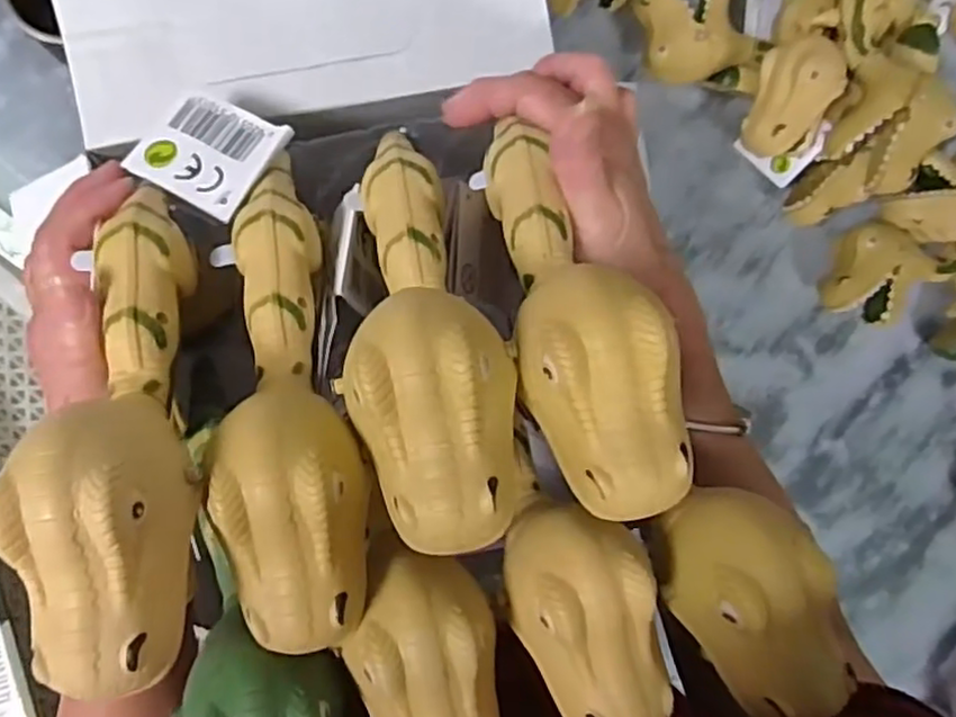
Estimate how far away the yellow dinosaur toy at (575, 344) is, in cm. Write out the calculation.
Endpoints: (544, 132), (613, 522)
Actual size ≈ 13.0 cm
Apparent size = √((613 − 544)² + (522 − 132)²) = 396 px
Focal length ≈ 740 px
Distance = focal length × actual size ÷ apparent size = 740 × 13.0 ÷ 396 = 24.3 cm
